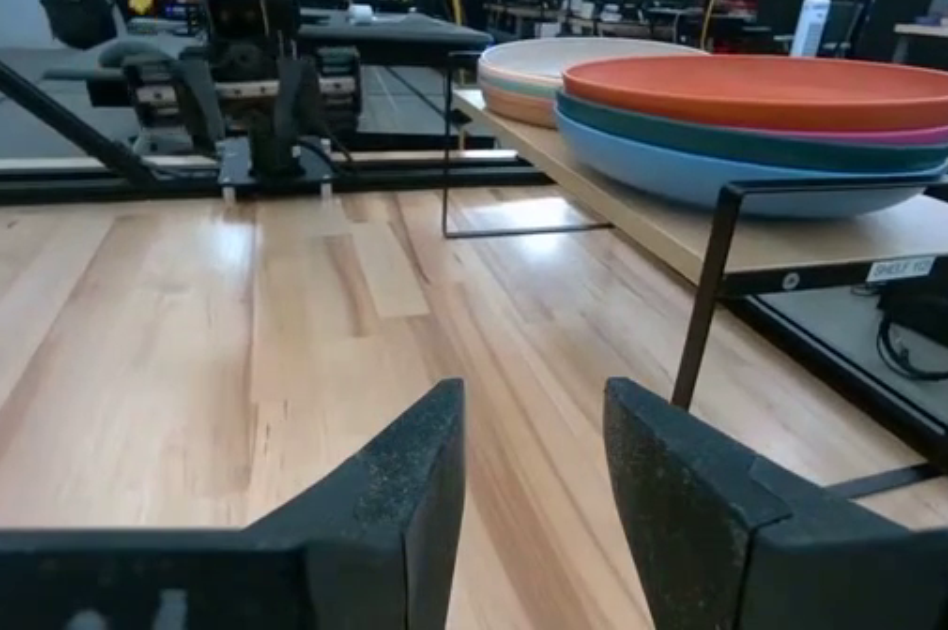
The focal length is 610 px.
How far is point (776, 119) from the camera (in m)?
0.239
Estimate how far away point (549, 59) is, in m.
0.505
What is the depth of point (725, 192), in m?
0.223
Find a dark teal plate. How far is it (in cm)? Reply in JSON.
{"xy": [710, 141], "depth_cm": 25.1}
